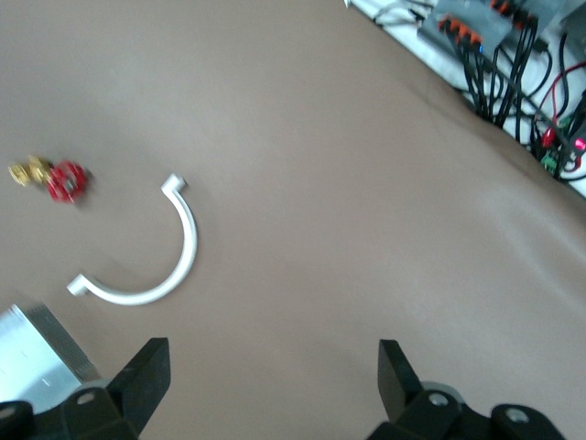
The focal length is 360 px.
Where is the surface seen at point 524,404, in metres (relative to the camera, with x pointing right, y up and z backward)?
(0.311, -0.246, -0.479)

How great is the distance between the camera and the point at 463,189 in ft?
1.546

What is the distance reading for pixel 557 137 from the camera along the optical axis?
461 millimetres

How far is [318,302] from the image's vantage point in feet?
1.542

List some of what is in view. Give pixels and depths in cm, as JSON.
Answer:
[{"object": "red valve", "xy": [64, 180], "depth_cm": 42.1}]

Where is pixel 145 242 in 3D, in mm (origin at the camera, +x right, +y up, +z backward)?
(-198, -24, -464)

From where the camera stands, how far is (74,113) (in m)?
0.458

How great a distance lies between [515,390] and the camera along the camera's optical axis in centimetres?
47.8

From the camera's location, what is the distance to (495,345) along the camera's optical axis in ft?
1.562

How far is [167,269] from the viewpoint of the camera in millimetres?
465

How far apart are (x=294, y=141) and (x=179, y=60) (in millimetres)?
182

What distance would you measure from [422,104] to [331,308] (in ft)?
0.971

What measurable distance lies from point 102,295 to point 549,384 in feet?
1.979

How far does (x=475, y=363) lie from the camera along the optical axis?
0.476m

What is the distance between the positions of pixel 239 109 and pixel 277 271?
0.218m
